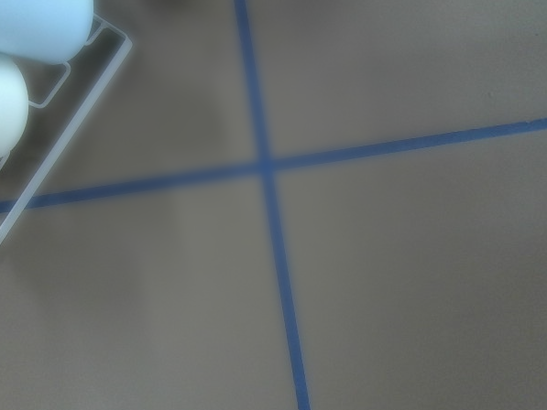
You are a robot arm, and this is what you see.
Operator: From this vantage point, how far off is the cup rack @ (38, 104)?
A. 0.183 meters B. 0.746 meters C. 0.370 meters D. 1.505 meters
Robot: C.
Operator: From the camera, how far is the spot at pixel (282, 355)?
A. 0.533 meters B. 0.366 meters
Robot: B.
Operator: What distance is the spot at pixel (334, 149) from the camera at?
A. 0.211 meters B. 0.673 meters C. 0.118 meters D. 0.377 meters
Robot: D.
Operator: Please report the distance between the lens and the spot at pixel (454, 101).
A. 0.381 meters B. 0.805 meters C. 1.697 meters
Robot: A.
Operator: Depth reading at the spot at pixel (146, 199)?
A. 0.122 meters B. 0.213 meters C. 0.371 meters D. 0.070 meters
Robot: C.
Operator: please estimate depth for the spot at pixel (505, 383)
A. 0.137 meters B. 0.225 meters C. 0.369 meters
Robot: C.
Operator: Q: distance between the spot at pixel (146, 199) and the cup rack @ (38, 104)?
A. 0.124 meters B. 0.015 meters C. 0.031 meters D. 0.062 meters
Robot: A.
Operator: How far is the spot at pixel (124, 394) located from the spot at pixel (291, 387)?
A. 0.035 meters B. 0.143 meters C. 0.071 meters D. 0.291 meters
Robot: B.
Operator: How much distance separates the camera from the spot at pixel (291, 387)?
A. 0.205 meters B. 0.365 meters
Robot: B.
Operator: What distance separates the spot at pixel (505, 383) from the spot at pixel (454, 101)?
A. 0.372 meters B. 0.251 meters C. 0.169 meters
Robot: B.
